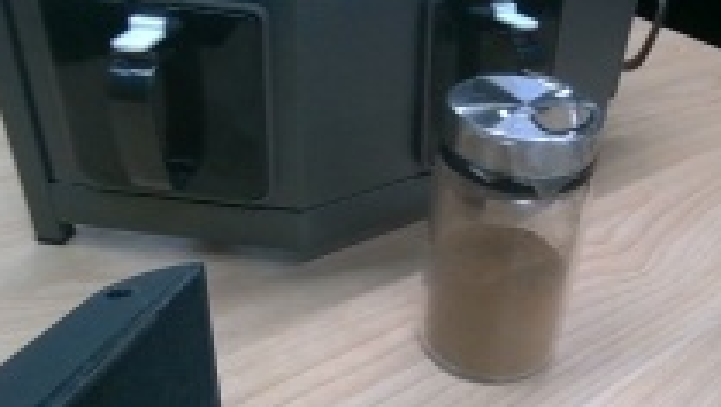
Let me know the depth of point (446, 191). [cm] 26.3 cm
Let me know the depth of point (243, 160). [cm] 31.5 cm
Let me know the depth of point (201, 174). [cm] 32.2 cm
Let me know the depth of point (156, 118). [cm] 28.5 cm
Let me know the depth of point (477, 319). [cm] 27.0 cm
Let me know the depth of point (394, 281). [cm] 33.9 cm
